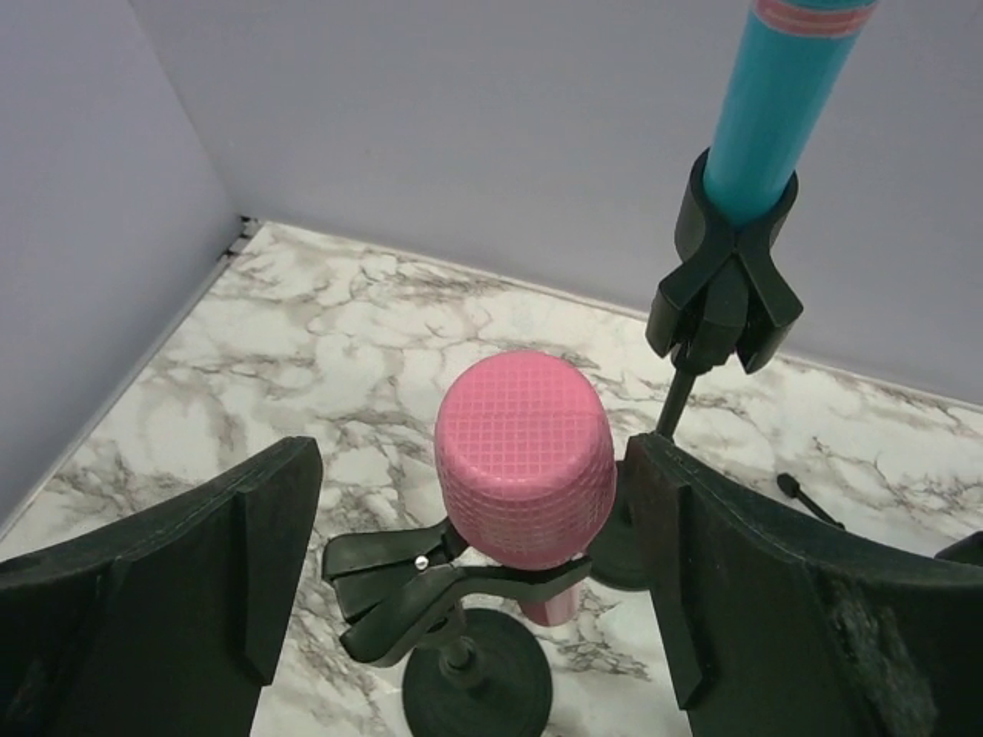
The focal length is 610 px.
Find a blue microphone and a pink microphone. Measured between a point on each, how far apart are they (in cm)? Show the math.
Blue microphone: at (796, 42), depth ≈ 18.0 cm
Pink microphone: at (524, 444), depth ≈ 12.7 cm
Difference in the image plane ≈ 14.3 cm
Depth difference = 18.0 - 12.7 = 5.3 cm
Distance = sqrt(difference in the image plane^2 + depth difference^2) = sqrt(14.3^2 + 5.3^2) = 15.3 cm
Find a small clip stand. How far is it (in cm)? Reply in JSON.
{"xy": [404, 594], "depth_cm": 17.9}
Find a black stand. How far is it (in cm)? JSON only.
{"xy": [725, 303], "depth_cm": 22.9}
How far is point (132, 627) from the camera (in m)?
0.07
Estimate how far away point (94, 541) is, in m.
0.08
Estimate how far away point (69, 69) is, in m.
0.52
